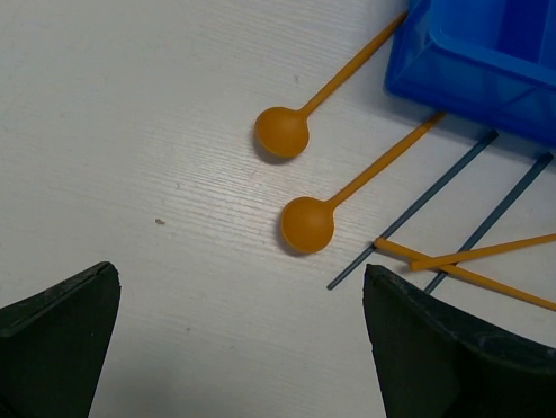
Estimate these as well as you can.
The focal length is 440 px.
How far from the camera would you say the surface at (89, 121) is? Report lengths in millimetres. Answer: 320
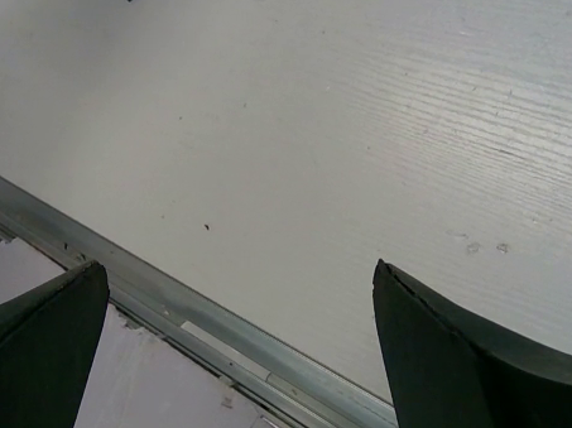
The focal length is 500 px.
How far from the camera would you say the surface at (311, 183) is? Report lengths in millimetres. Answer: 320
